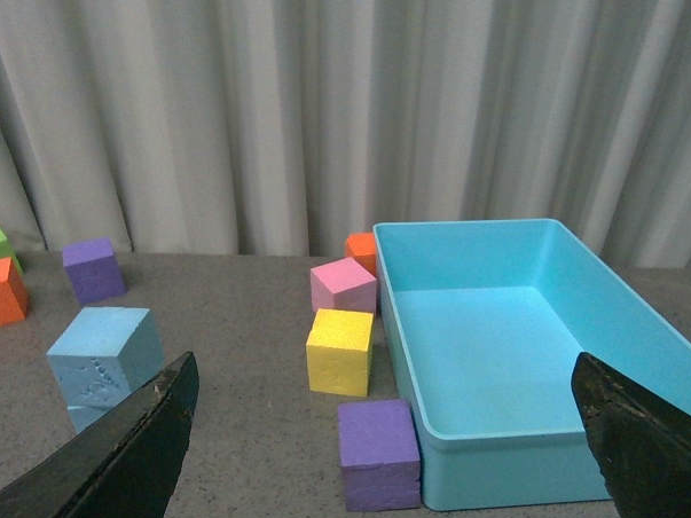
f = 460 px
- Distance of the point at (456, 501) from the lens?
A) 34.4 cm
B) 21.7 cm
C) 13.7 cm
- A
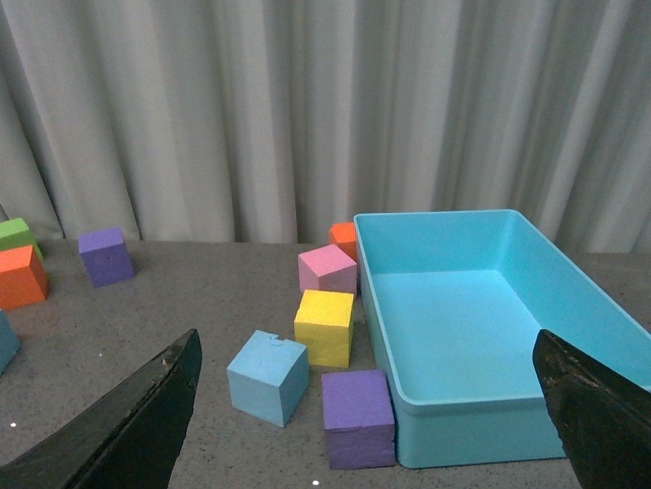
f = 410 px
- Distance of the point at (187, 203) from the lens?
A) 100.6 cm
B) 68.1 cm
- B
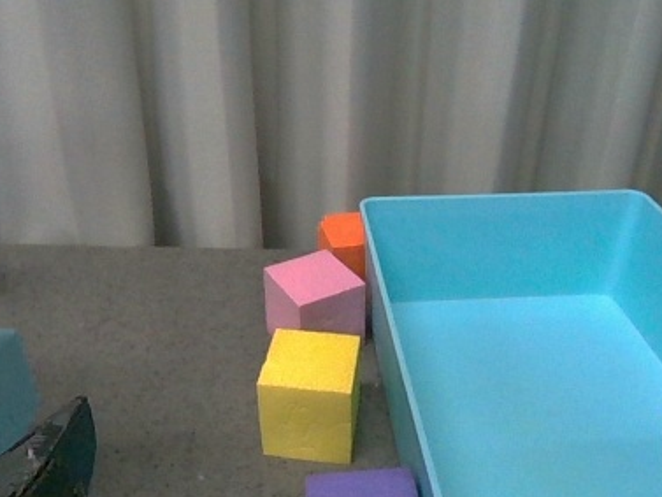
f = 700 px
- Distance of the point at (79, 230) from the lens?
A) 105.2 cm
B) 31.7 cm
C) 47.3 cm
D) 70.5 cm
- D
